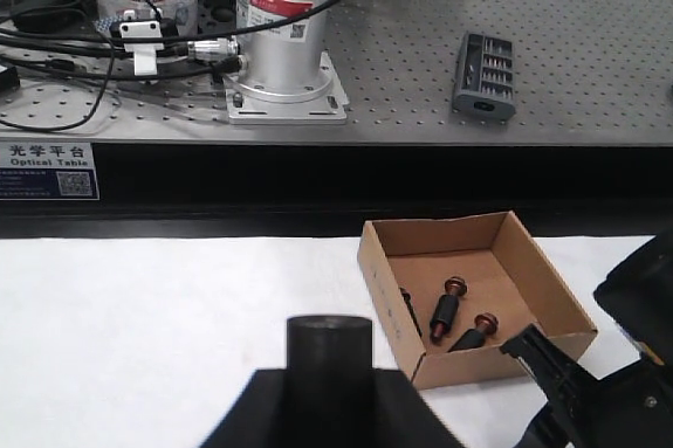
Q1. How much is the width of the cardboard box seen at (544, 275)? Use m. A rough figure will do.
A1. 0.16

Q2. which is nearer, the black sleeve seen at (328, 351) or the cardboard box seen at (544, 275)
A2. black sleeve

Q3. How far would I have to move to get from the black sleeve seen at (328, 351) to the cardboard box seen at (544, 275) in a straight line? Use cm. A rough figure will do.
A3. 44

